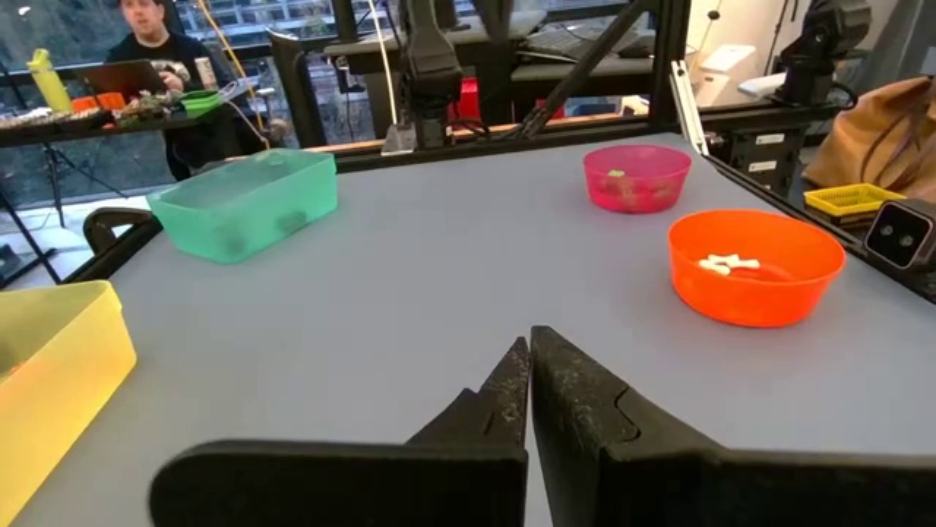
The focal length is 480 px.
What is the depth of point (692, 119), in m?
0.68
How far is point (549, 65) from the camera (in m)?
1.03
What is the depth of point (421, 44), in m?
0.66
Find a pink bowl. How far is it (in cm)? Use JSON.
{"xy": [645, 191], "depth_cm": 49.6}
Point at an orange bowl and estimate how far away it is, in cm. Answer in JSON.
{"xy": [765, 297], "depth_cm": 31.9}
